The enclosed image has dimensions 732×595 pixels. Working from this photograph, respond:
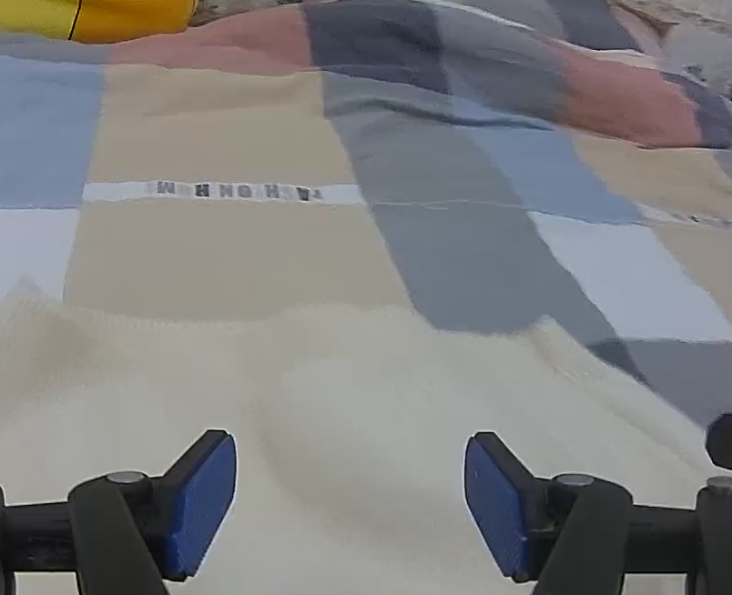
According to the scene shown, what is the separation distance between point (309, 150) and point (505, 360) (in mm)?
341

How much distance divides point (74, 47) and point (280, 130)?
0.276 m

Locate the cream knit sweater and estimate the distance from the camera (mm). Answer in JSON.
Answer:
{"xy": [352, 409], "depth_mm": 337}

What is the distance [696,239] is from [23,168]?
2.276 feet

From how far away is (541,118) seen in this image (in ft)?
2.780

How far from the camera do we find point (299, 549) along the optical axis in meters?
0.271

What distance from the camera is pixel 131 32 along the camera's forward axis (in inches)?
32.43

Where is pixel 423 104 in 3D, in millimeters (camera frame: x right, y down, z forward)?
(67, -224, 778)

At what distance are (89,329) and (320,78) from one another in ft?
1.566

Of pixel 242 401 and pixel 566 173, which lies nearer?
pixel 242 401

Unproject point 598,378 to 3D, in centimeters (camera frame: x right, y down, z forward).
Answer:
(13.6, 4.7, 38.6)

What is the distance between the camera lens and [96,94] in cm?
65.6

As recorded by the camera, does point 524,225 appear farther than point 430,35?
No

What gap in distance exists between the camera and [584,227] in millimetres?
658

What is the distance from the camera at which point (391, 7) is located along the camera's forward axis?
2.678 feet

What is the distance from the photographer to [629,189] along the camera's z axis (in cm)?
77.3

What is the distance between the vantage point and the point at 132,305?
43.7 cm

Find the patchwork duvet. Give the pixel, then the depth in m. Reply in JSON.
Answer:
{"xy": [205, 254], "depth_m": 0.497}

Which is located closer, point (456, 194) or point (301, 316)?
point (301, 316)
